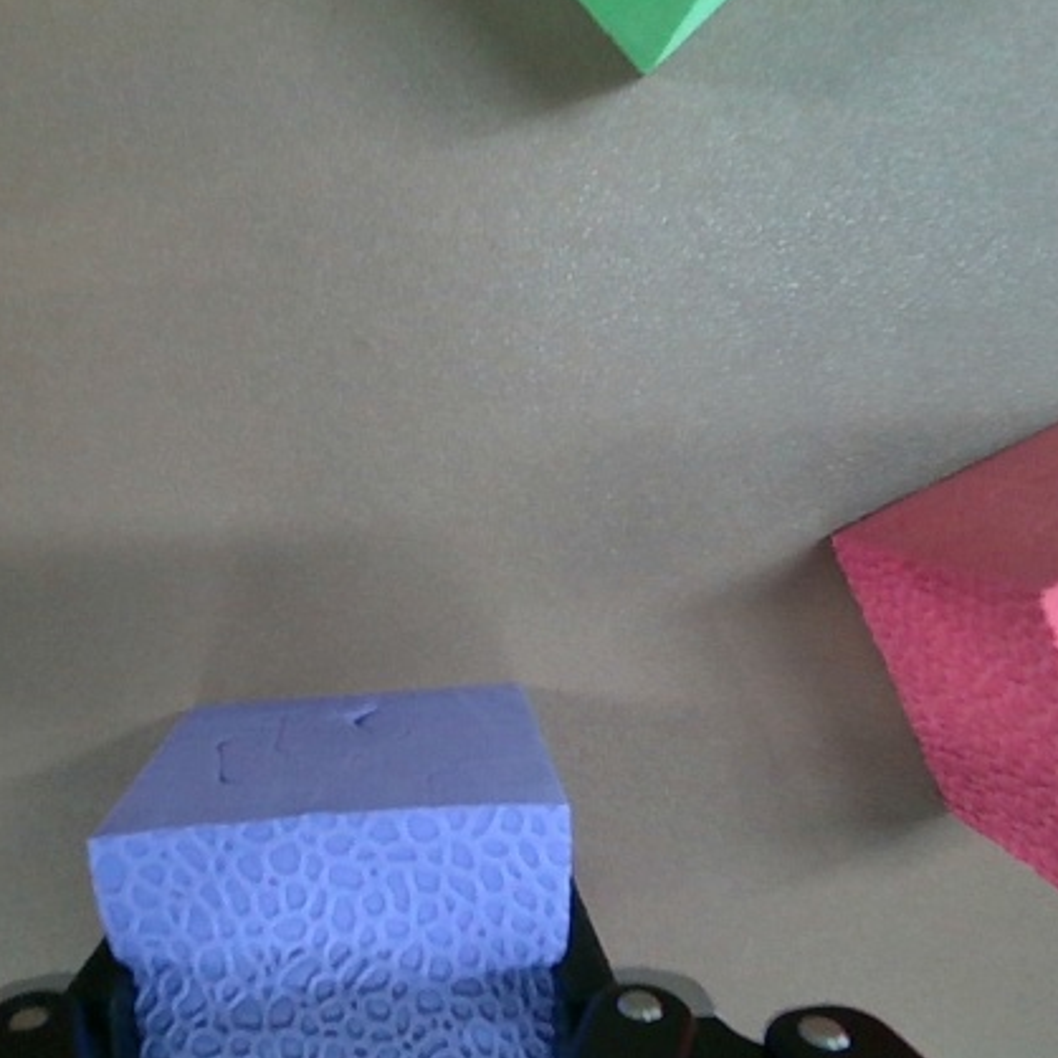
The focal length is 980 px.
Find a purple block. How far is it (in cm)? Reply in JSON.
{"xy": [330, 879], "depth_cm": 12.0}
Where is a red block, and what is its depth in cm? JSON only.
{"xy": [1044, 591], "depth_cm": 11.9}
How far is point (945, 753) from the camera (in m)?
0.17
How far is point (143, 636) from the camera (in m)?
0.18
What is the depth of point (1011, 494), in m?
0.15
